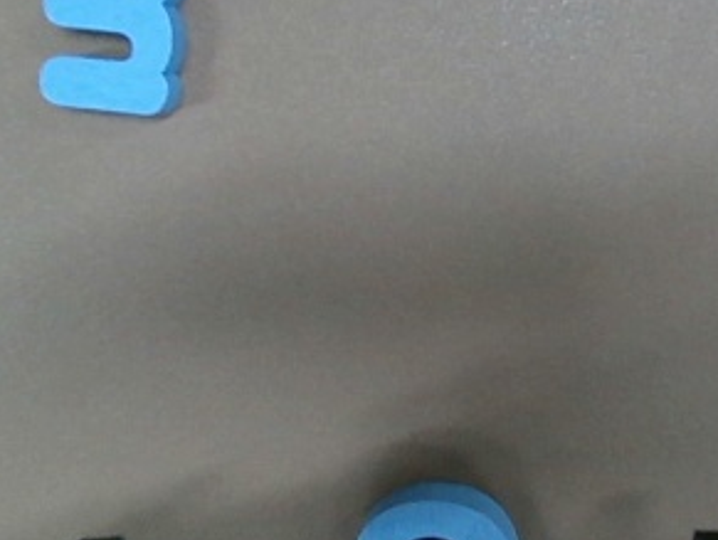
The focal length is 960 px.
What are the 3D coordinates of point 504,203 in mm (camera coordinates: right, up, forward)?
(27, 12, 172)

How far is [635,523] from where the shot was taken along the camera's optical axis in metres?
0.18

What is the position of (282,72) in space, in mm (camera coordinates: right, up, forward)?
(-14, 36, 174)

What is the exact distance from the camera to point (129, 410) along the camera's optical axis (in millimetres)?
194

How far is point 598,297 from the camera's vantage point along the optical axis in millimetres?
173

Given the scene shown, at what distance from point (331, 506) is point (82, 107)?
8.9cm

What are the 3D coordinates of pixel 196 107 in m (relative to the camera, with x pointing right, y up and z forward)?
(-0.030, 0.030, 0.179)

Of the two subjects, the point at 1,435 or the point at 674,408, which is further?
the point at 1,435

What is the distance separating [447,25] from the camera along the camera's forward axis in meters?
0.17

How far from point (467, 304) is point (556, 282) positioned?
0.67 inches

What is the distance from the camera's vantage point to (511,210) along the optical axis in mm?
172

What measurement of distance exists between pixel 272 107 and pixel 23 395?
7.6 cm

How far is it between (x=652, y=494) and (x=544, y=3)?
94 millimetres

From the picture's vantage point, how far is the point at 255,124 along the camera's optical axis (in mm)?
177

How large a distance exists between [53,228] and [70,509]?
5.7 centimetres

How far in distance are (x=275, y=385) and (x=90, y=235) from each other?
0.04 m

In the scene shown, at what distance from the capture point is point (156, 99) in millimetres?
173

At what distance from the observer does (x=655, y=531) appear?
0.18 meters

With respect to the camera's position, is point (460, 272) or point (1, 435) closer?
point (460, 272)

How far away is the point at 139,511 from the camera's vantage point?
198mm
